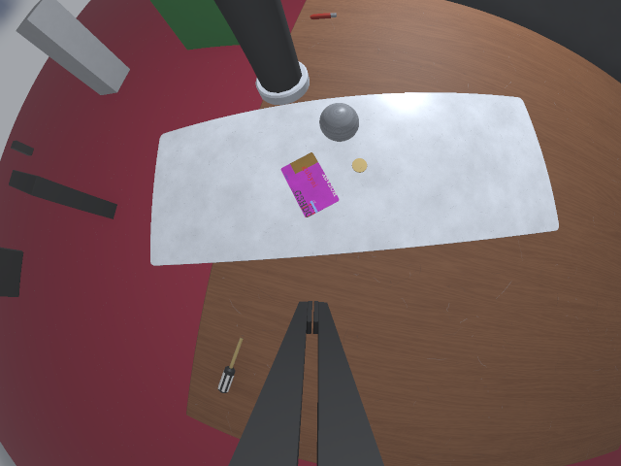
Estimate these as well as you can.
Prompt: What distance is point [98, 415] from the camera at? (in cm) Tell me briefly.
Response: Point [98, 415] appears at a camera distance of 112.2 cm.

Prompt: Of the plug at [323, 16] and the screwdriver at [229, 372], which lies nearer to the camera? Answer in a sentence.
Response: The plug at [323, 16] and the screwdriver at [229, 372] differ in depth, and the closer of them is the screwdriver.

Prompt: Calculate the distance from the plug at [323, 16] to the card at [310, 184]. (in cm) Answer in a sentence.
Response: Taking depth into account, the plug at [323, 16] and the card at [310, 184] are 37.4 cm apart.

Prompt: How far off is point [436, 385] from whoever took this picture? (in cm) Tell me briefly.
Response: Point [436, 385] is at a depth of 32.2 cm.

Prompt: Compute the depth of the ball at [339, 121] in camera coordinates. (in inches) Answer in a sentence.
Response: The distance between the lens and the ball at [339, 121] is 13.5 in.

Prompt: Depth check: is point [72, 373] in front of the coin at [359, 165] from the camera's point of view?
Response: No

